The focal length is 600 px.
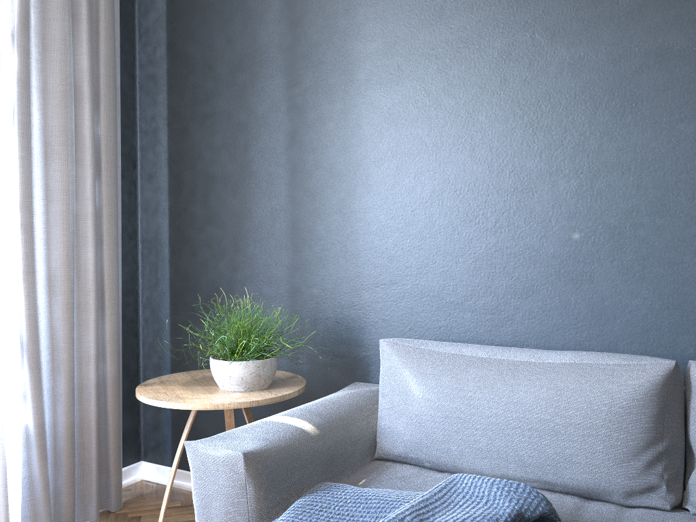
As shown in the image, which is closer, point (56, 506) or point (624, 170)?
point (624, 170)

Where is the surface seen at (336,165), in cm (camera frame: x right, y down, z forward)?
(-5, -41, 235)

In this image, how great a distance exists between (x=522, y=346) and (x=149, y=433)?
1824 millimetres

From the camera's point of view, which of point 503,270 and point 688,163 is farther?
point 503,270

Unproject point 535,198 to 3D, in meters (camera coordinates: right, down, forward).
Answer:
(0.62, -0.24, 1.99)

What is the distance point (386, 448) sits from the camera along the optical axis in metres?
1.86

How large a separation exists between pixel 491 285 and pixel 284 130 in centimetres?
105

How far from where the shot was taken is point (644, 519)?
1.47 m

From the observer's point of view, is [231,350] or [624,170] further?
[231,350]

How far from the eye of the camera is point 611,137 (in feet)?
6.16

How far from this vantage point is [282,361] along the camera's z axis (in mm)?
2494

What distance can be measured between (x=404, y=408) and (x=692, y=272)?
0.94 metres

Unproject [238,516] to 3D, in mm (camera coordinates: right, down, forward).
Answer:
(-269, 602, 1477)

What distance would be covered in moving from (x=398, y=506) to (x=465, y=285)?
0.88m

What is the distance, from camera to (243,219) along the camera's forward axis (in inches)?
101

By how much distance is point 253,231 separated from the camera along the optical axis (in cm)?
255

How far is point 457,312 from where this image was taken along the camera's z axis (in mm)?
2130

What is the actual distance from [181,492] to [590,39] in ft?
8.01

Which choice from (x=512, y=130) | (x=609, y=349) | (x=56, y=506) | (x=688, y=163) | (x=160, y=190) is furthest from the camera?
(x=160, y=190)

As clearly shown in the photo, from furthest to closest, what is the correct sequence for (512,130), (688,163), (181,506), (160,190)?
1. (160,190)
2. (181,506)
3. (512,130)
4. (688,163)

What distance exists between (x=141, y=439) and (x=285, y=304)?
1083 mm

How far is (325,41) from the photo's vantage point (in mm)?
2357

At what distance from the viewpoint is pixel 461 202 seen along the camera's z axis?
211 centimetres
